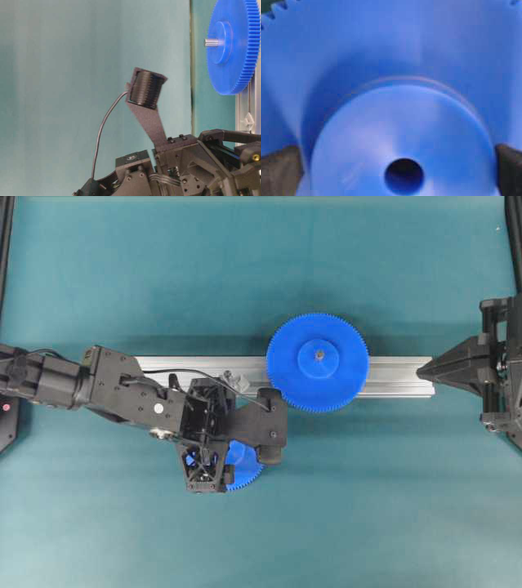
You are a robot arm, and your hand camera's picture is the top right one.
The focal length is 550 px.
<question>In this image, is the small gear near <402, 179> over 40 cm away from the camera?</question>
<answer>No</answer>
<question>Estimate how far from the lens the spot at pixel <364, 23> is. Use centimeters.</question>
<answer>That's 17.0 cm.</answer>
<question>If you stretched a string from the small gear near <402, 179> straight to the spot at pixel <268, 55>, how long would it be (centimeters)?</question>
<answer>Around 5.8 cm.</answer>
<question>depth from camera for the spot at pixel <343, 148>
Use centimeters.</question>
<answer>16.7 cm, roughly.</answer>
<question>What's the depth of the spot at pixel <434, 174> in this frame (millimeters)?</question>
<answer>Roughly 167 mm.</answer>
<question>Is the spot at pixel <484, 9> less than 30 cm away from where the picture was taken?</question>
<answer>Yes</answer>
